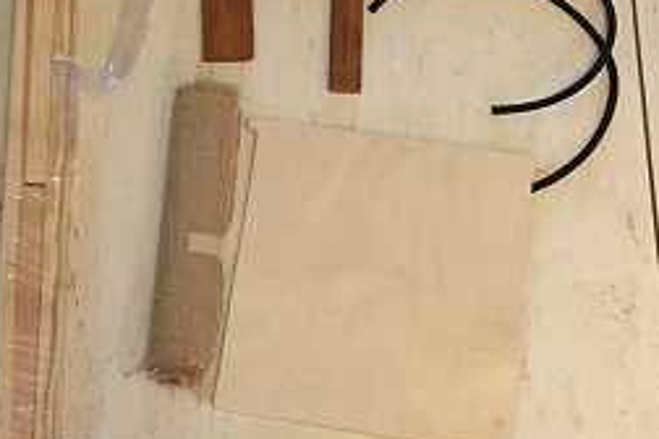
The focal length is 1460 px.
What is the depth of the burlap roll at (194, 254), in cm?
132.5
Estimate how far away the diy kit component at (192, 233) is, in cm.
132.5
